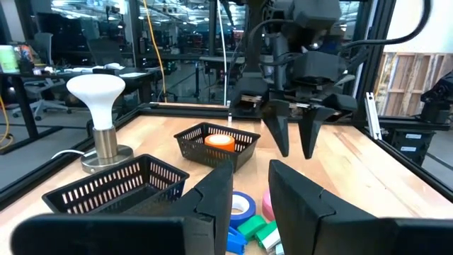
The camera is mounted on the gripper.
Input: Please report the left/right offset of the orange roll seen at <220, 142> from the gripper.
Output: Should be 0.029 meters to the left.
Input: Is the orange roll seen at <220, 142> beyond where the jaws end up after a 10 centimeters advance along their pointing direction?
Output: Yes.
